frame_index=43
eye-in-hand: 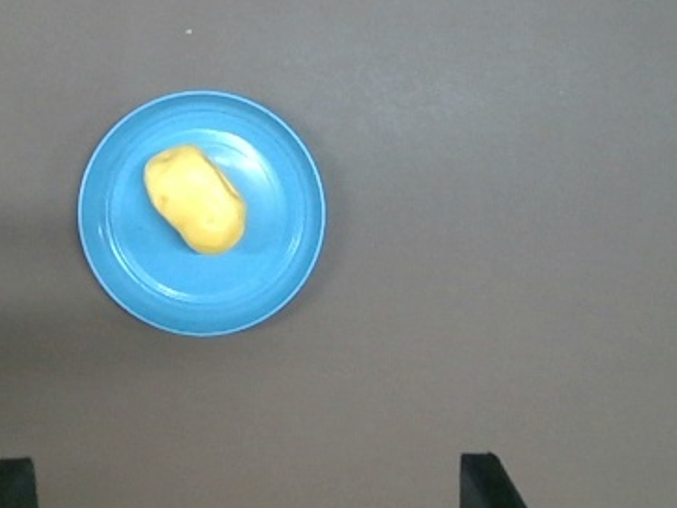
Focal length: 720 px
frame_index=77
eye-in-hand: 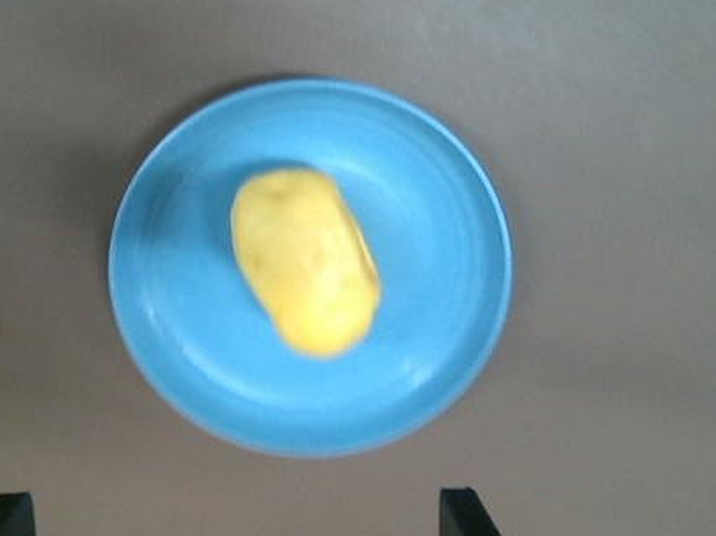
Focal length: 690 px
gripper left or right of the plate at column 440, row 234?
left
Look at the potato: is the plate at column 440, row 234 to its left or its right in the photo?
right
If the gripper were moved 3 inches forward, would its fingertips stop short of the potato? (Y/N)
Y
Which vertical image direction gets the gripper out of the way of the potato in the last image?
down
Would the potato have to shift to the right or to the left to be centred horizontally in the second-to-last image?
right
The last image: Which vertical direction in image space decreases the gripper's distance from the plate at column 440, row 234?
up
